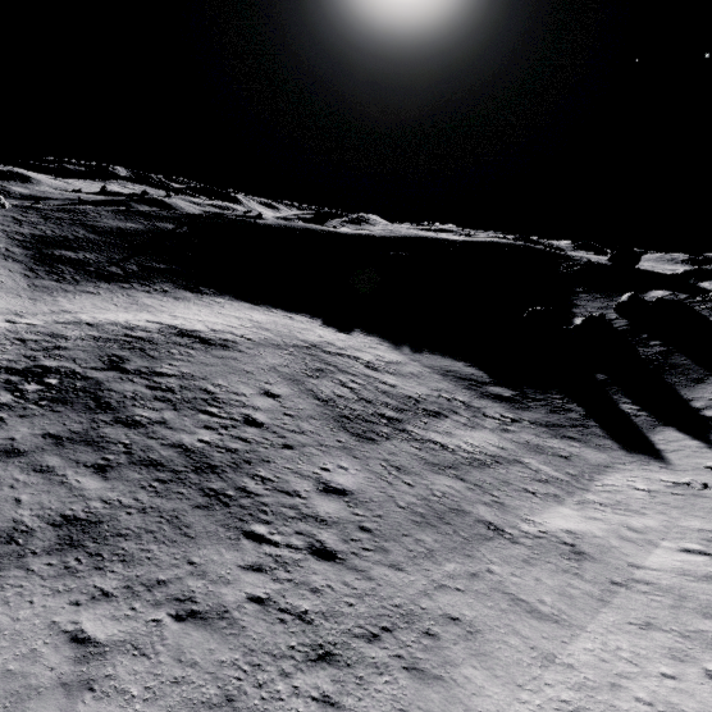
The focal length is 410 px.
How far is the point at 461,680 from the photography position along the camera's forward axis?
9.57m

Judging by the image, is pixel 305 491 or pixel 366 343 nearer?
pixel 305 491

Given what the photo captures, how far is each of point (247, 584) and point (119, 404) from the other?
1156 centimetres

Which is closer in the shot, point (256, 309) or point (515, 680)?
point (515, 680)

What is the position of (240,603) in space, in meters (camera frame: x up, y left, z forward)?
(-6.53, 3.04, 10.60)

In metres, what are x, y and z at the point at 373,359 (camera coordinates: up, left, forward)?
(-0.30, -1.29, 30.29)

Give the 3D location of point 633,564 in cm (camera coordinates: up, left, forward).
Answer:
(-723, -960, 1405)

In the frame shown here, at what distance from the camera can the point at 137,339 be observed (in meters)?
26.1

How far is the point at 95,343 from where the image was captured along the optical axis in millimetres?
24526

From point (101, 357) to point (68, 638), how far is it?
16775 millimetres

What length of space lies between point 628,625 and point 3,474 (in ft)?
65.6

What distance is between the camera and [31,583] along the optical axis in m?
10.2

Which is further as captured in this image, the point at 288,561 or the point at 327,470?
the point at 327,470

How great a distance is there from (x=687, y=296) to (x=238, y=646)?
46642 mm

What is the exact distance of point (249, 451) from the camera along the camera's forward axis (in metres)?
17.0

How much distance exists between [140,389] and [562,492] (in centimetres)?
2047

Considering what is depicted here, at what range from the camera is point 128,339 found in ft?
84.8

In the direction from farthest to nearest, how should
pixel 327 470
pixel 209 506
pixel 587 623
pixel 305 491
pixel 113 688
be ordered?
pixel 327 470, pixel 305 491, pixel 209 506, pixel 587 623, pixel 113 688

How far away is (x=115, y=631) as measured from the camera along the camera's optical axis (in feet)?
30.8

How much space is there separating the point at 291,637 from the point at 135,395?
46.1ft

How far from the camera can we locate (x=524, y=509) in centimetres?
1672

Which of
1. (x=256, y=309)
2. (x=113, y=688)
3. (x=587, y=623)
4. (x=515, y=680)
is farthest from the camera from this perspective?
(x=256, y=309)

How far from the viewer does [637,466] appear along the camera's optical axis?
66.6 feet
